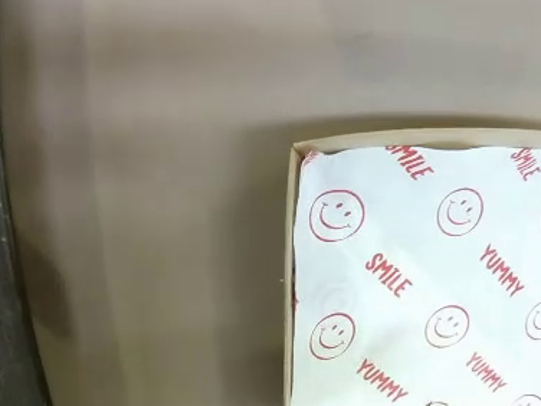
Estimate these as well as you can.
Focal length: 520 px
Depth estimate for the bare table at (x=164, y=197), please. In inches, please. Digits only.
6.3
Depth estimate for pixel (x=410, y=26), please. In inches, please. Digits only.
6.1
Depth estimate for pixel (x=158, y=390), please. In inches, please. Digits only.
6.9
Depth estimate for pixel (x=241, y=200), please. In inches, please. Digits only.
6.4
Depth estimate for pixel (x=535, y=340), please. In inches, please. Digits only.
7.4
